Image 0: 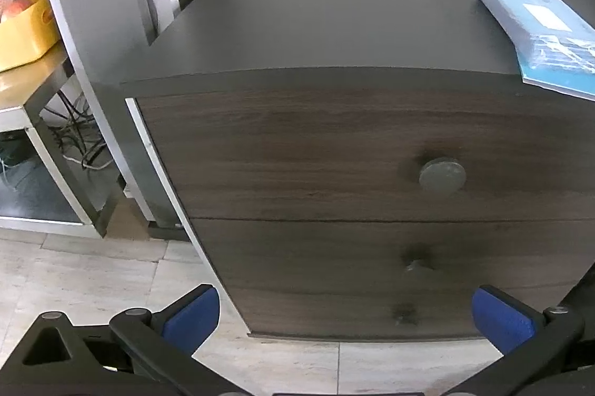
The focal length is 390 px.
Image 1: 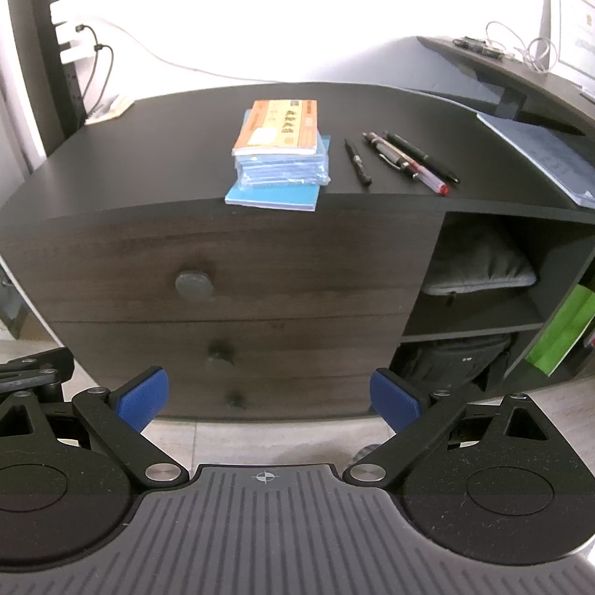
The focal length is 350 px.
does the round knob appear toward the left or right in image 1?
left
